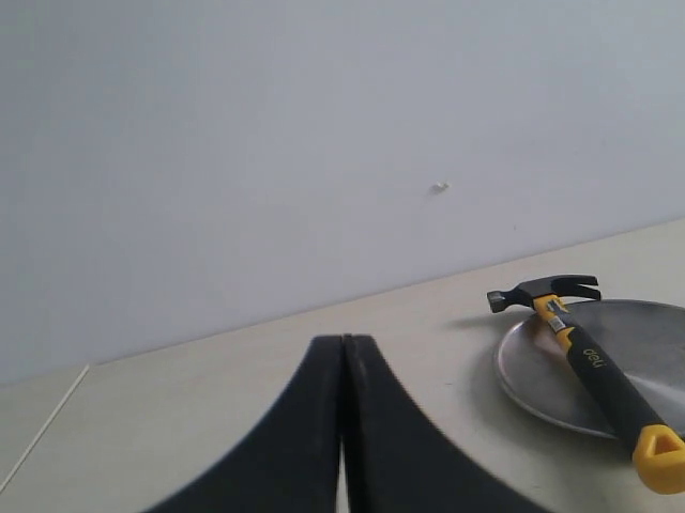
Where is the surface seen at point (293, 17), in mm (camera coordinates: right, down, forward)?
(-52, -237, 584)

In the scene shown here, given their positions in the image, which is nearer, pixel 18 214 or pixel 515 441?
pixel 515 441

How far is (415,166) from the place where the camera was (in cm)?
66.1

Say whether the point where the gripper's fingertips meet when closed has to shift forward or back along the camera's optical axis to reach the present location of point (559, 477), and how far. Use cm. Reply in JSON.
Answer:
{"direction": "forward", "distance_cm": 24.7}

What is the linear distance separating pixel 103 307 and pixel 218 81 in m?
0.328

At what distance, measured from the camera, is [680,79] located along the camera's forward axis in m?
0.645

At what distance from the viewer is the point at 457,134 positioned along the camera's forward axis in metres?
0.650

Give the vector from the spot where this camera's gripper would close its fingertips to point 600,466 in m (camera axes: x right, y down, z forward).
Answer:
(0.178, 0.130, 0.247)

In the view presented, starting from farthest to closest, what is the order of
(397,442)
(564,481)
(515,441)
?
(515,441) > (564,481) > (397,442)

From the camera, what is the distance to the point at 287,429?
3.07 inches

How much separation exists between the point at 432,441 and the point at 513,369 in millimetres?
434

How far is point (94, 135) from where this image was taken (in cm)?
61.4

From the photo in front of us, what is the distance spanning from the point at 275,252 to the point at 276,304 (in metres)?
0.074

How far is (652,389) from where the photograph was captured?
0.422 meters

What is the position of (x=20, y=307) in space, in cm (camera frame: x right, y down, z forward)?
(-40.7, 9.5, 67.8)

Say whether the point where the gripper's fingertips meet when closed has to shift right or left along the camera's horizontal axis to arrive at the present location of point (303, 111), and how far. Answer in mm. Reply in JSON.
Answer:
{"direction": "left", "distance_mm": 46}

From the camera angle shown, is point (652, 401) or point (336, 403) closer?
point (336, 403)

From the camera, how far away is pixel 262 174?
2.114 ft

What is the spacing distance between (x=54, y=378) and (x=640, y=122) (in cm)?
82.2

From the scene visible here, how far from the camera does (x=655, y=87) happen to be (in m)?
0.646

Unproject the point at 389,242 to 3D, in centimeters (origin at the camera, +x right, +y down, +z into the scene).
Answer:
(6.4, 1.2, 69.1)

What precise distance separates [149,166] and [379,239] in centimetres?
29.8

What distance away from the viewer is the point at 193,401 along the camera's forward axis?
1.869ft

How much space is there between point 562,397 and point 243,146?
0.428 metres

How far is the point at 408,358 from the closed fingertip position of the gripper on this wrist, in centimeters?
44.5

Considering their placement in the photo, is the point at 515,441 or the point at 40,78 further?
the point at 40,78

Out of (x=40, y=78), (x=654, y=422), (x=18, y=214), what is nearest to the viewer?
(x=654, y=422)
